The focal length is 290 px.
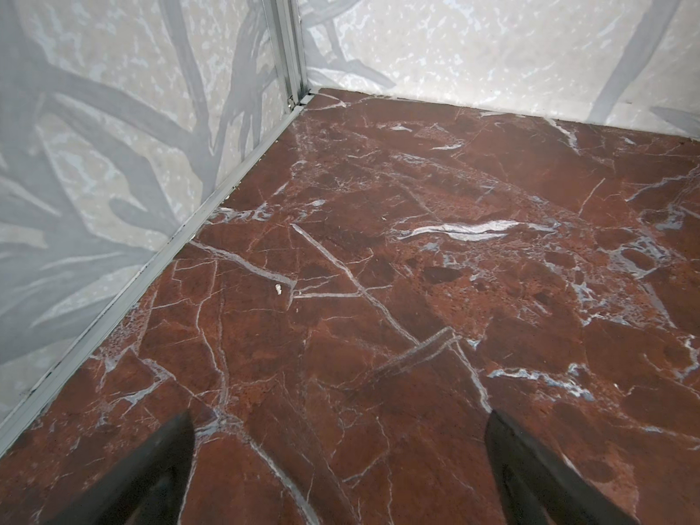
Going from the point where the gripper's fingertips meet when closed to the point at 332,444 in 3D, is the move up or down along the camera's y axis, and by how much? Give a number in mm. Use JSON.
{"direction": "down", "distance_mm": 42}

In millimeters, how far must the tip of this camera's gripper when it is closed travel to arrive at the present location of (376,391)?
87

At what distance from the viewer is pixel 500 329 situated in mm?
196

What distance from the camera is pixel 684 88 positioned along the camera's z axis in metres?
0.312

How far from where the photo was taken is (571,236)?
0.783 feet

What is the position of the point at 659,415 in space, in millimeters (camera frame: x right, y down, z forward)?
(167, 77, 165)

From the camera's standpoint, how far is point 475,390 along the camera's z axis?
0.575 ft

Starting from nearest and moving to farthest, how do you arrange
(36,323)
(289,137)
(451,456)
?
(451,456)
(36,323)
(289,137)

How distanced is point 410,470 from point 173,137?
337 millimetres

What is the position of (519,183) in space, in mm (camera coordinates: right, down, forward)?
(155, -68, 276)

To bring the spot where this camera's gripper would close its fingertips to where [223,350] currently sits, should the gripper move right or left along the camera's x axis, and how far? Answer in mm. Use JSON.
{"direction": "left", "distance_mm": 81}

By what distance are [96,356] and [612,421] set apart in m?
0.316

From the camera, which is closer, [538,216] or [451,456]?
[451,456]

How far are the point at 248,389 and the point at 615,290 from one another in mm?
253

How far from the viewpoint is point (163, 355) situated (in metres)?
0.193

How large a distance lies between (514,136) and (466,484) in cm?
30.6

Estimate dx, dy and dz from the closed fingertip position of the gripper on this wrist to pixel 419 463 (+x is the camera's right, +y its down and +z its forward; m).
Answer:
(0.040, 0.047, 0.061)

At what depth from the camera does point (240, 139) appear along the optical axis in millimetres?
386

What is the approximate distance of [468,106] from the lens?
1.286 feet

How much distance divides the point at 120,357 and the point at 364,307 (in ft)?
0.552

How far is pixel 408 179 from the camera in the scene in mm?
286

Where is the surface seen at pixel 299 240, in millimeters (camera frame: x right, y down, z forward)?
(-43, -17, 246)

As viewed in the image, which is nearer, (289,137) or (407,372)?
(407,372)

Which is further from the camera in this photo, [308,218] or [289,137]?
[289,137]

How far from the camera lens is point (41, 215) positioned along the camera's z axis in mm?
211

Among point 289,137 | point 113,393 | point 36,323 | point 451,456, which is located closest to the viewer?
point 451,456

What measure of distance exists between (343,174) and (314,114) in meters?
0.118
